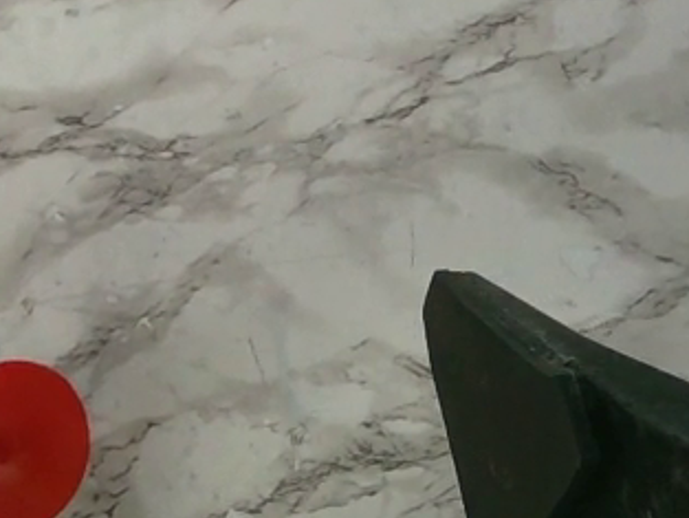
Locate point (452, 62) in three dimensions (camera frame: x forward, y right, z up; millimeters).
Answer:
(401, 49, 90)

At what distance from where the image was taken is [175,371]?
1.238 feet

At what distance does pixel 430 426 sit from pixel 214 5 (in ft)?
0.730

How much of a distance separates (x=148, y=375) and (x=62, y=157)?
11.5cm

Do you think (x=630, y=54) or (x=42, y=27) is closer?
(x=630, y=54)

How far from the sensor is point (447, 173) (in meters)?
0.389

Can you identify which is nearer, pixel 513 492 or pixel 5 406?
pixel 513 492

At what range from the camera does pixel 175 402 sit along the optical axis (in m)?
0.374

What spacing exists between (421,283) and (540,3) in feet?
0.467

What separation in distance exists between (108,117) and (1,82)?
6.4 cm

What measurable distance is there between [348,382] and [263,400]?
0.121ft

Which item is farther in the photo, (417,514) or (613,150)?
(613,150)

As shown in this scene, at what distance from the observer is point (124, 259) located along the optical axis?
391mm

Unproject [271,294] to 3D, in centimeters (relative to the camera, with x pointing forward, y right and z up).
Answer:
(38.2, -3.2, -1.5)

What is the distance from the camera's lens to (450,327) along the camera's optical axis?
14.1 centimetres

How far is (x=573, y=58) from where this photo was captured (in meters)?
0.398

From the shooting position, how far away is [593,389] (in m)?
0.097

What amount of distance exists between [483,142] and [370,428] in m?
0.133

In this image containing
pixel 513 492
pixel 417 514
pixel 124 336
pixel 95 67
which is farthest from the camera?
pixel 95 67

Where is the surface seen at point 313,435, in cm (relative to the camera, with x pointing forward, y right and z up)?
(36.7, -1.4, -7.2)

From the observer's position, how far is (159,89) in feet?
1.345

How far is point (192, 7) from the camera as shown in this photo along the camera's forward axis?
419 mm

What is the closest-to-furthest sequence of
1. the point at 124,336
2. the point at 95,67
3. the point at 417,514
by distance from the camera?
the point at 417,514 → the point at 124,336 → the point at 95,67
